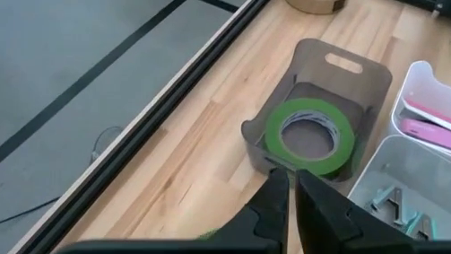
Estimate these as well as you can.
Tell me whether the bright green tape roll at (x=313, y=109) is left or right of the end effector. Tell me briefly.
Right for the bright green tape roll at (x=313, y=109).
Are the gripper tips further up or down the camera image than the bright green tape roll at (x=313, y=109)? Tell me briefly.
The gripper tips are further down in the camera image.
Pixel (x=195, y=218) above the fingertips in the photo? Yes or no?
No.
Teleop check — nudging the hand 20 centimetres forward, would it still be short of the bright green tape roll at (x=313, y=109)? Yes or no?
Yes.
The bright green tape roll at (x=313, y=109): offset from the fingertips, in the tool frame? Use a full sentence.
Go 5.5 centimetres to the right, 5.3 centimetres down and 30.4 centimetres forward.
